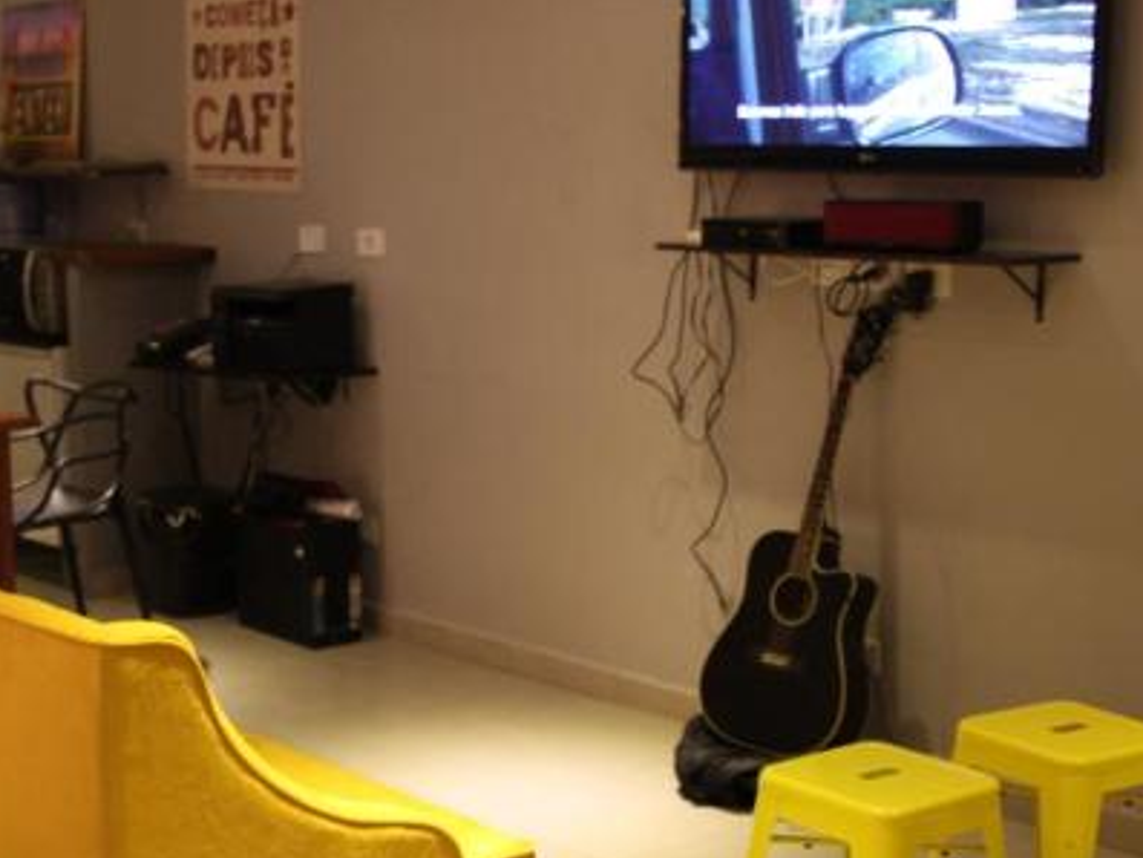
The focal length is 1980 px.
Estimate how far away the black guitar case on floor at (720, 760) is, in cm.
488.7
